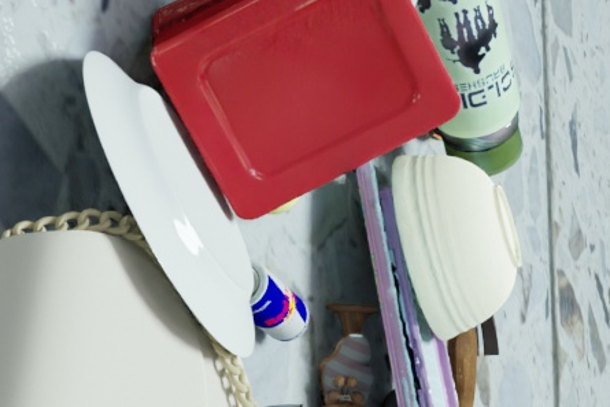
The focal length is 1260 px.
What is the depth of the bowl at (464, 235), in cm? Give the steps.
Opposite edges: (406, 154), (455, 337)
Physical span: about 15.0 cm
Apparent span = sqrt((455 - 406)^2 + (337 - 154)^2) = 189 px
Distance from the camera = focal length * physical span / apparent span = 1260 * 15.0 / 189 = 100.0 cm
